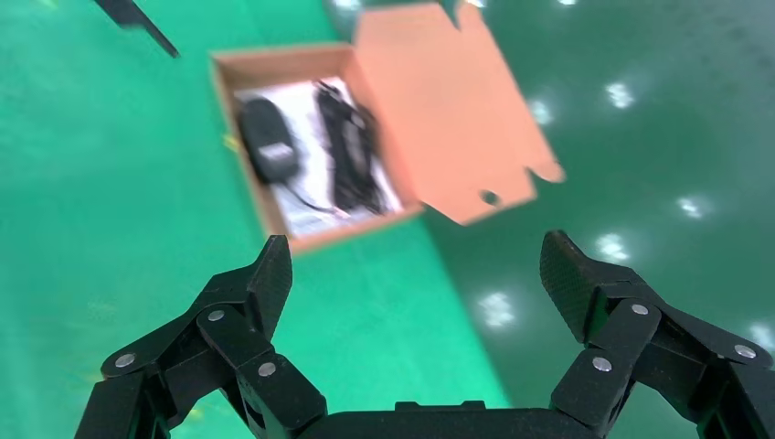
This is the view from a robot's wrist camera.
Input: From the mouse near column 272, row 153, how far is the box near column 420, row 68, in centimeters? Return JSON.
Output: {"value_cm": 22.8}
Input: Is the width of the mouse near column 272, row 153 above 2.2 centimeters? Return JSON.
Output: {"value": true}
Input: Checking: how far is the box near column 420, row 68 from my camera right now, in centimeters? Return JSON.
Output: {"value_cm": 52.9}
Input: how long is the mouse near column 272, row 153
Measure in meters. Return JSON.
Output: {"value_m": 0.106}
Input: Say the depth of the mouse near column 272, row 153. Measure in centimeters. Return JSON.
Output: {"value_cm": 45.7}
